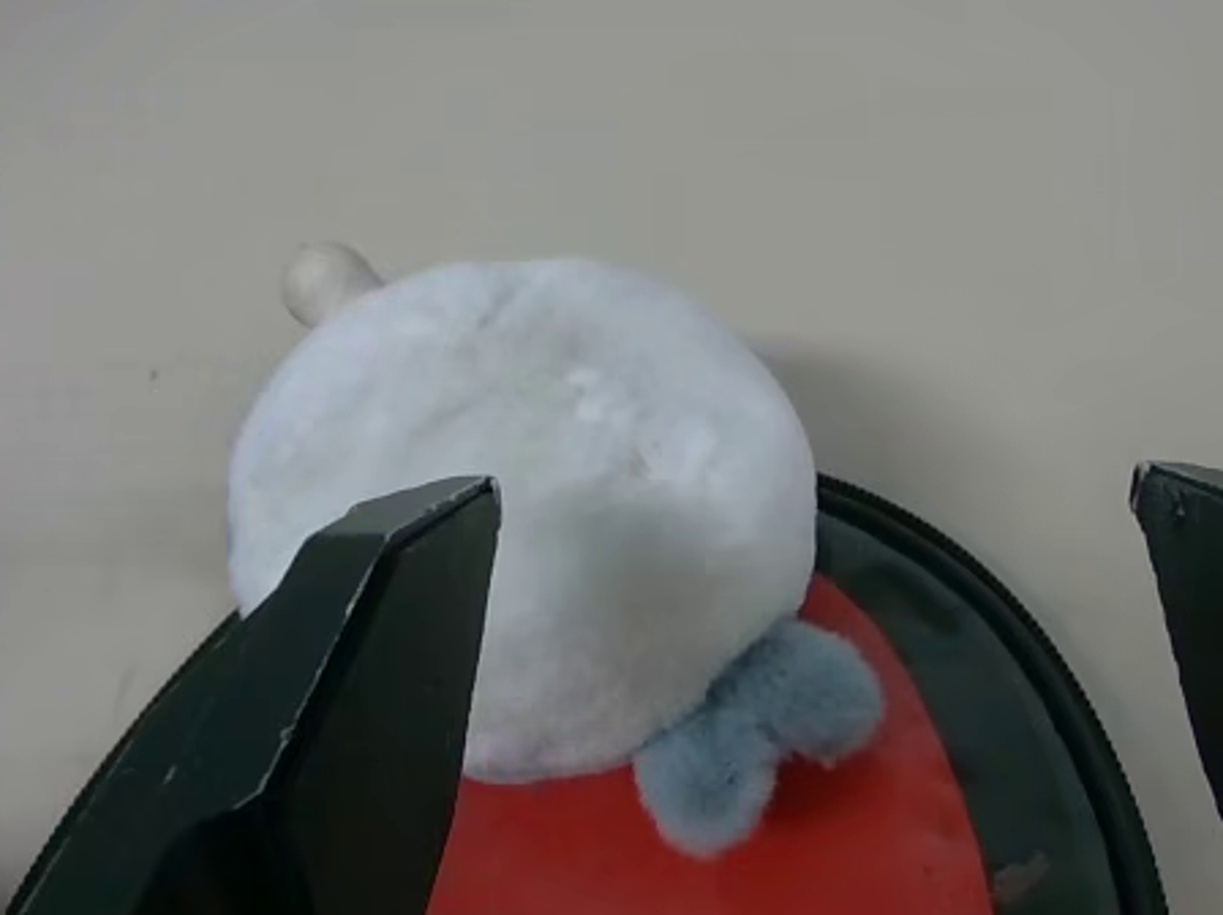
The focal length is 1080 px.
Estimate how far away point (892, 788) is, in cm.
14.6
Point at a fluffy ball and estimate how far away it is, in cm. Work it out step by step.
Position in the image: (527, 499)
Edge pixels: (518, 780), (524, 263)
Apparent size = √((524 − 518)² + (780 − 263)²) = 517 px
Physical size ≈ 6.8 cm
Depth = focal length × physical size ÷ apparent size = 1080 × 6.8 ÷ 517 = 14.2 cm
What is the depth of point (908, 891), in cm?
13.8
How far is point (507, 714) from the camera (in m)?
0.127
